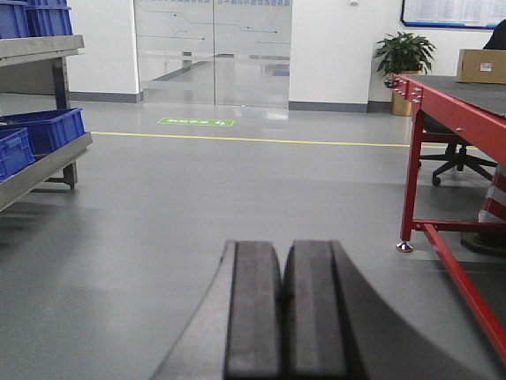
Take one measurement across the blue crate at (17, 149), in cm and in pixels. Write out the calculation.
Actual span ≈ 19.0 cm
Endpoints: (17, 128), (17, 171)
Apparent span = 171 - 128 = 43 px
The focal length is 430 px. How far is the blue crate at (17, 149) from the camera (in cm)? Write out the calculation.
Distance = focal length * actual span / apparent span = 430 * 19.0 / 43 = 190.0 cm
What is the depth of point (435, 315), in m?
1.626
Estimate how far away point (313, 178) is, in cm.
298.1
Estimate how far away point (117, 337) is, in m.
1.454
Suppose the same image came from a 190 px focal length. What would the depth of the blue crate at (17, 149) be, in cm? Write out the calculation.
Distance = focal length * actual span / apparent span = 190 * 19.0 / 43 = 84.0 cm
